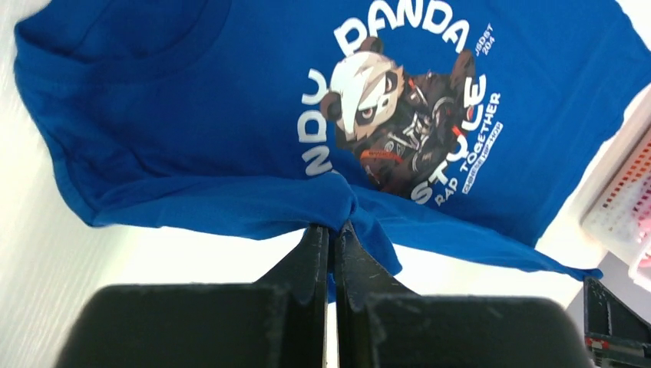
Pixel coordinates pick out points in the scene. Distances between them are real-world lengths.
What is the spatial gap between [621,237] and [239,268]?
1.920ft

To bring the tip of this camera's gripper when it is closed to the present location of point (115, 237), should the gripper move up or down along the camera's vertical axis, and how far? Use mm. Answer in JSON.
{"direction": "down", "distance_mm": 24}

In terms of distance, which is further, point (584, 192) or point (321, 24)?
point (584, 192)

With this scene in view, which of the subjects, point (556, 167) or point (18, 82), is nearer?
point (18, 82)

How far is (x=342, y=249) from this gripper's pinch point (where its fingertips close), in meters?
0.04

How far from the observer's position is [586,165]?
1.680 ft

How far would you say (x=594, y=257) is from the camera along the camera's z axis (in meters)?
0.66

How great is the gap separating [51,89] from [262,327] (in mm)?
251

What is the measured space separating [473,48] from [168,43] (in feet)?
0.93

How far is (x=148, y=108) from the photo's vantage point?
9.40 inches

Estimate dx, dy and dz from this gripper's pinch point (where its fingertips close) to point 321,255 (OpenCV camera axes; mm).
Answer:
(-3, 2, -50)

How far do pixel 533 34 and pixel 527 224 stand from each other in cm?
28.1

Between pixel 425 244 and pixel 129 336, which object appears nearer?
pixel 129 336

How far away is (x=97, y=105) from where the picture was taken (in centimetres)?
22.2

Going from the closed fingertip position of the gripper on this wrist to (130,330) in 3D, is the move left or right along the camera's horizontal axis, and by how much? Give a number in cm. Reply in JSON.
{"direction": "left", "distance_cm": 1.9}

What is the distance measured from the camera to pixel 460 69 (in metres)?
0.34

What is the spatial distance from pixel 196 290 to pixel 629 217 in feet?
2.26

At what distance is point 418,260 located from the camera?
0.43 m

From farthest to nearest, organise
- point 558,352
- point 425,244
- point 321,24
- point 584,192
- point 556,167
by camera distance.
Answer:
point 584,192
point 556,167
point 425,244
point 321,24
point 558,352

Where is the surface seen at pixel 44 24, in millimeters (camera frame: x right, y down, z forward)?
(-170, -94, 195)

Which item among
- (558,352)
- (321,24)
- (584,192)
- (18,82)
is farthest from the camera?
(584,192)

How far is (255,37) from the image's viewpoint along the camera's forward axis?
250mm

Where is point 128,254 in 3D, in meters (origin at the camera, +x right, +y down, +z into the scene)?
(-0.172, 0.060, 0.279)

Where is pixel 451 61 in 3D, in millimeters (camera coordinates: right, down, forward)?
(121, -123, 332)

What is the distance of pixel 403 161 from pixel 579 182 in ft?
1.17

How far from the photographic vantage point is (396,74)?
313 millimetres

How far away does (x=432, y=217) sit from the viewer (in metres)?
0.34
